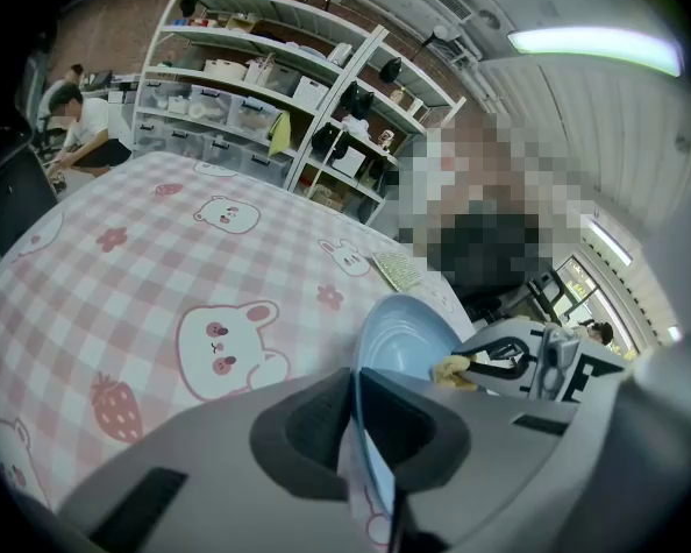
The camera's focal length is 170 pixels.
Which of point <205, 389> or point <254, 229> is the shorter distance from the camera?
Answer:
point <205, 389>
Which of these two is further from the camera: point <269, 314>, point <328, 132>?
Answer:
point <328, 132>
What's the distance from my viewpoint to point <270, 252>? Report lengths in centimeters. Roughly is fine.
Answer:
20
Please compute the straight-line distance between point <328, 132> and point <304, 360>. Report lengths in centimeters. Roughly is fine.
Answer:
176
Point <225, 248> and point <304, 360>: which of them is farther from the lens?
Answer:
point <225, 248>
